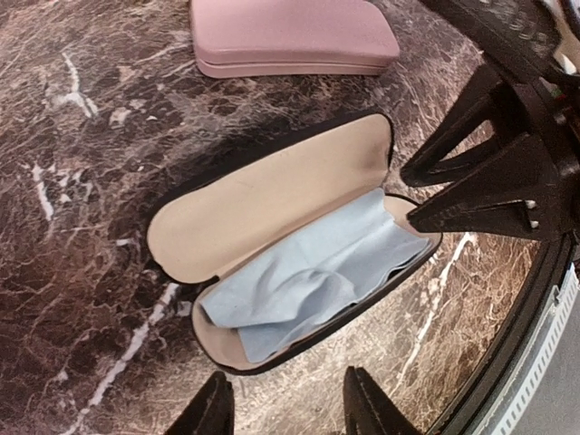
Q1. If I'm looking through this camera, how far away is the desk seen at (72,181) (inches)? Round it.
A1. The camera is 6 in from the desk seen at (72,181).

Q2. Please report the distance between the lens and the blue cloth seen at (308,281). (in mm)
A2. Around 164 mm.

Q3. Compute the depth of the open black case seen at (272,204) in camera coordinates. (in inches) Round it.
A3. 7 in from the camera.

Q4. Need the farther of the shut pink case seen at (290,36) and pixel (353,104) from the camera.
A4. Pixel (353,104) sits farther back.

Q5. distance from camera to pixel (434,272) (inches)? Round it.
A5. Around 9 in.

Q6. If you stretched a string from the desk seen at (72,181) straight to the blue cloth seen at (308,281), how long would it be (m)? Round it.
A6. It comes to 0.15 m.

